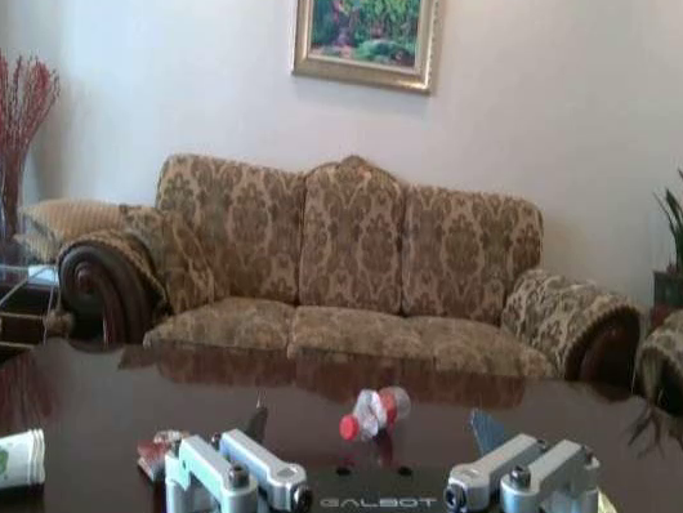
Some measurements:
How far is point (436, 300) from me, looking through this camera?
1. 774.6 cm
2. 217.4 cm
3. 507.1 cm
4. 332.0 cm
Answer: 2
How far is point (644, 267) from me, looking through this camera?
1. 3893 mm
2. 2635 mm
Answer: 2
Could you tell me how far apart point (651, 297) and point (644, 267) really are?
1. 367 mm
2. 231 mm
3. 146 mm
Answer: 3
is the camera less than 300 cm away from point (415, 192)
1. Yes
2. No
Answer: 1
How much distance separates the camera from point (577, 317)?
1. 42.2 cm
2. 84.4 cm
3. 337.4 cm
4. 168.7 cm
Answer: 4
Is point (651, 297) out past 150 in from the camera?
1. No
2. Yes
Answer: 1
